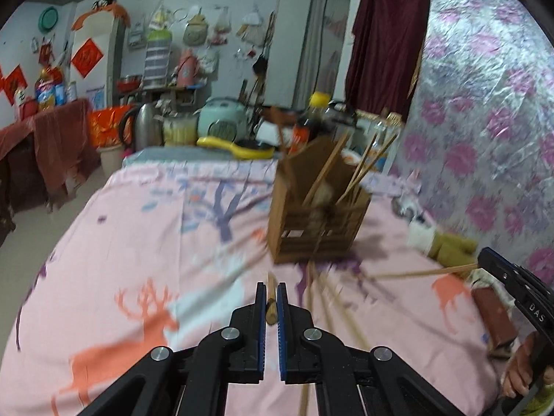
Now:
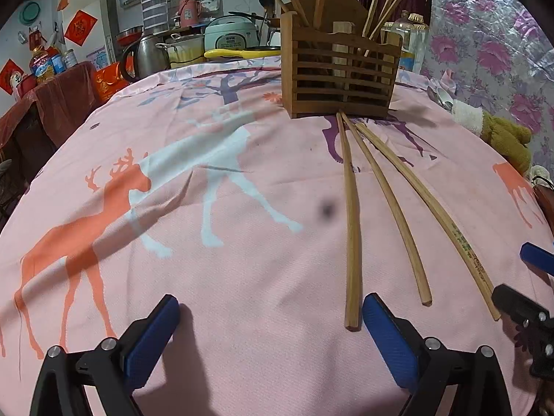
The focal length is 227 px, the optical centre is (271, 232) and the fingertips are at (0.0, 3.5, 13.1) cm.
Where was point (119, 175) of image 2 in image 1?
[151, 311]
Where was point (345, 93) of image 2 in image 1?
[316, 246]
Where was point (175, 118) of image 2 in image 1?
[181, 247]
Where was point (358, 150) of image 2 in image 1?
[318, 302]
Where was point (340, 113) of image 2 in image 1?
[310, 262]
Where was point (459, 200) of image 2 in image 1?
[387, 334]
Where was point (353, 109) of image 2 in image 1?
[322, 256]
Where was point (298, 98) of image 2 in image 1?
[281, 251]
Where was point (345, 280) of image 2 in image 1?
[300, 395]
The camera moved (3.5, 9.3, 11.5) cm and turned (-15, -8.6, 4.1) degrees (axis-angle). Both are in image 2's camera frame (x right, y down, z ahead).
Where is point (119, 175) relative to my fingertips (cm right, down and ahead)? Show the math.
Match in image 1: (151, 311)
Lens distortion: too large to triangulate
Estimated depth ≈ 17.8 cm
Right of the camera ≈ -14.7 cm
Down from the camera ≈ -5.5 cm
Offset = (right, down, depth) - fingertips = (-14.7, -5.5, 17.8) - (0.0, 3.5, 13.1) = (-14.7, -9.0, 4.7) cm
Between the fingers? no
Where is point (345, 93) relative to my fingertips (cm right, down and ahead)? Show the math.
Match in image 1: (316, 246)
Lens distortion: too large to triangulate
Estimated depth ≈ 23.0 cm
Right of the camera ≈ 9.1 cm
Down from the camera ≈ -17.2 cm
Offset = (right, down, depth) - fingertips = (9.1, -17.2, 23.0) - (0.0, 3.5, 13.1) = (9.1, -20.7, 9.9) cm
Between the fingers? no
